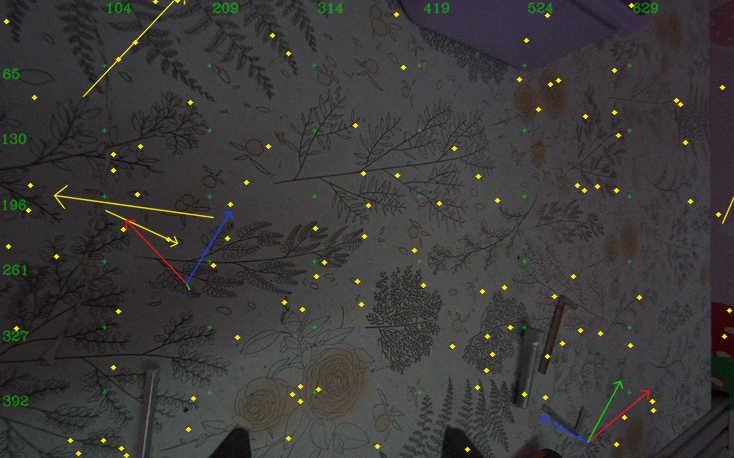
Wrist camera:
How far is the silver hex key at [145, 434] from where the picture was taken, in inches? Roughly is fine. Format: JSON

{"answer_in": 5}

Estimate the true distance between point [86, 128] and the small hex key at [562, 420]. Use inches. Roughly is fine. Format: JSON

{"answer_in": 15}

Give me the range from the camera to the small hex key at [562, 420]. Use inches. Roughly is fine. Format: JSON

{"answer_in": 11}

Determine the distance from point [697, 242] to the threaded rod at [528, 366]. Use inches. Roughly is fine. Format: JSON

{"answer_in": 15}

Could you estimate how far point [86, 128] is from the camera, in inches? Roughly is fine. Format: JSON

{"answer_in": 5}

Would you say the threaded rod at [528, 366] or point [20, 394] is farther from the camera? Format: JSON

{"answer": "threaded rod at [528, 366]"}

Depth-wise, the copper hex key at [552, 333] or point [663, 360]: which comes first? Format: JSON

{"answer": "copper hex key at [552, 333]"}

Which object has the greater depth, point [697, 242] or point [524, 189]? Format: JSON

{"answer": "point [697, 242]"}

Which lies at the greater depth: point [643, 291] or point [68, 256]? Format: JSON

{"answer": "point [643, 291]"}

